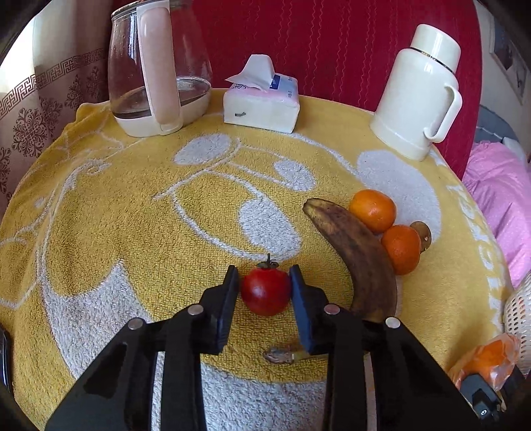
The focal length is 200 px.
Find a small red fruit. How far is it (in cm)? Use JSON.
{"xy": [265, 292], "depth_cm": 10.3}
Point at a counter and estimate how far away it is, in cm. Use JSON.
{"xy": [133, 232], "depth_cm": 13.2}
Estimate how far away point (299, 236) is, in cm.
15.1
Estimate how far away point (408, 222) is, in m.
0.173
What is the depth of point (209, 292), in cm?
9.2
